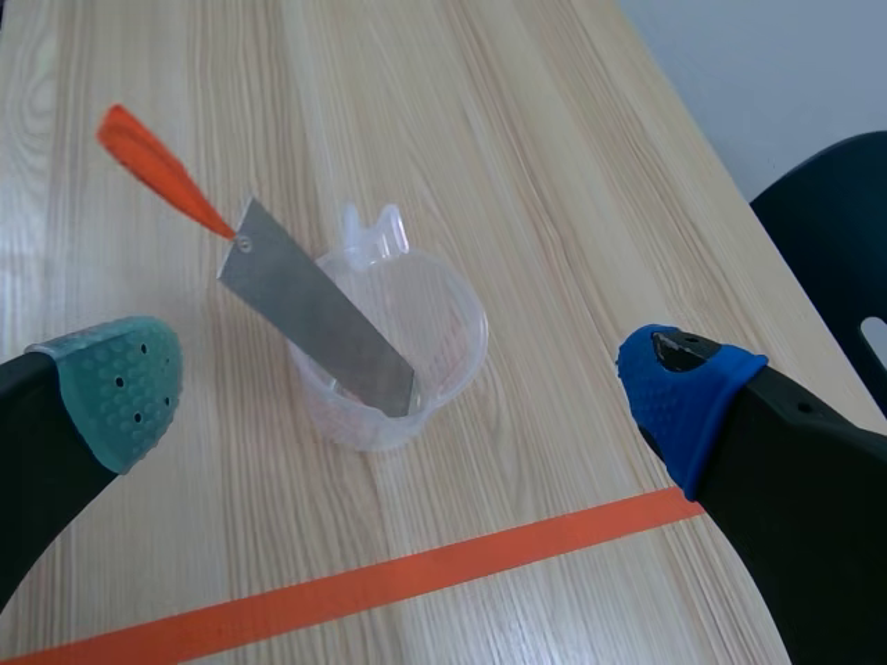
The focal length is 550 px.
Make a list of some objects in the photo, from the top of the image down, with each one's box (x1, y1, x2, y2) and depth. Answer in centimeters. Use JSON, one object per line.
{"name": "orange handled metal scraper", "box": [97, 105, 414, 417], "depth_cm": 22.4}
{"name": "black chair", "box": [751, 132, 887, 416], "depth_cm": 55.1}
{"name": "clear plastic cup", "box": [290, 205, 488, 452], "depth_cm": 30.4}

